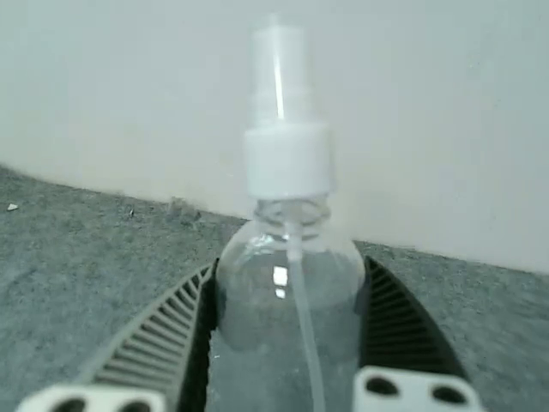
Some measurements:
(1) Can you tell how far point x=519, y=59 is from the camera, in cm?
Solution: Around 20.9cm.
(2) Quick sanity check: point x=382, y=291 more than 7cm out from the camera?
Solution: Yep.
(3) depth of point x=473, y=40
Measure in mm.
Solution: It's about 209mm away.
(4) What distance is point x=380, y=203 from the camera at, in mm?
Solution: Somewhere near 281mm.
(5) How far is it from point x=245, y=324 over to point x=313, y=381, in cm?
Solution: I get 2.4cm.
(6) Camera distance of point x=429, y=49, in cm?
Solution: It's about 21.7cm away.
